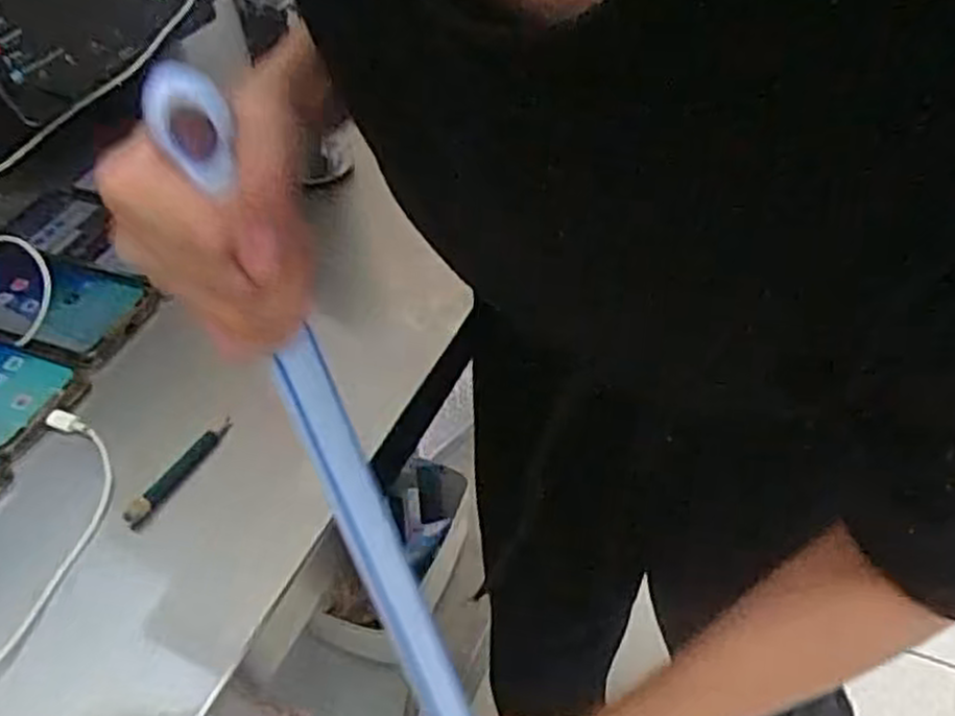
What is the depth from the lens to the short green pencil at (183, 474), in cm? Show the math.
Edge pixels: (230, 421), (127, 525)
Actual size across the line of sight ~ 8.6 cm
Apparent size = sqrt((230 - 127)**2 + (525 - 421)**2) = 146 px
Focal length ~ 820 px
Depth = focal length * actual size / apparent size = 820 * 8.6 / 146 = 48.3 cm
